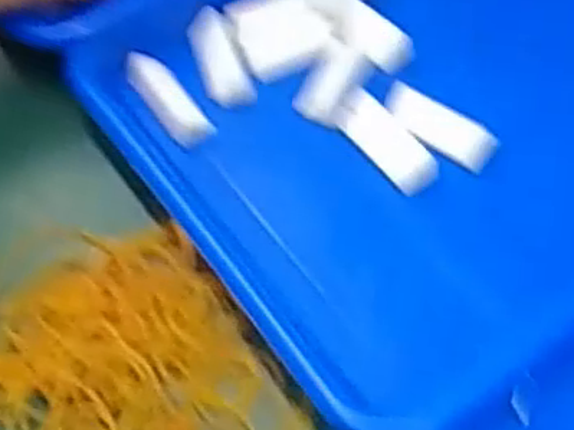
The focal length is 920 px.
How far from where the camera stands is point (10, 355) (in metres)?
0.376

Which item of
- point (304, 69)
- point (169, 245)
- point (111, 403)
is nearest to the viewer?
point (111, 403)

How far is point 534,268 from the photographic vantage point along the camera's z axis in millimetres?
392

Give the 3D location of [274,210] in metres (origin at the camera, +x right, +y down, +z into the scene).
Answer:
(-0.006, -0.002, 0.413)

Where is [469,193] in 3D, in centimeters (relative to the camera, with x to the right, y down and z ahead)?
(8.3, -1.0, 41.3)

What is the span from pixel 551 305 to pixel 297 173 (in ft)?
0.420

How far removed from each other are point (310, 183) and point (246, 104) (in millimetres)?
53

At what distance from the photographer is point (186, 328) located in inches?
14.91

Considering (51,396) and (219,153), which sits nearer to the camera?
(51,396)

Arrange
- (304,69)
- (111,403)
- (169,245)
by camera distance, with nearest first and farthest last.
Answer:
1. (111,403)
2. (169,245)
3. (304,69)

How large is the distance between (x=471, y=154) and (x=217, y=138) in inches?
4.63

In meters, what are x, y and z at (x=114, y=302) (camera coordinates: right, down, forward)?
(-0.070, 0.036, 0.378)

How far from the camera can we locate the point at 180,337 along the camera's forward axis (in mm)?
377

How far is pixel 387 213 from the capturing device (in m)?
0.411

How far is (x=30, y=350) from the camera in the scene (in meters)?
0.374

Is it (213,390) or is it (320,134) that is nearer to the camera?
(213,390)

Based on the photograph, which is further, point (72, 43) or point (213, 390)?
point (72, 43)

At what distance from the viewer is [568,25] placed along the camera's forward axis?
0.464 m

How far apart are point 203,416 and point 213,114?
147 mm

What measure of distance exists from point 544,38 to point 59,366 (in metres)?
0.283

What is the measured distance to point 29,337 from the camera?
0.376m

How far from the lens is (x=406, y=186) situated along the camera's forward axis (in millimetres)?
415

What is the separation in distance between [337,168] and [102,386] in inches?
5.59
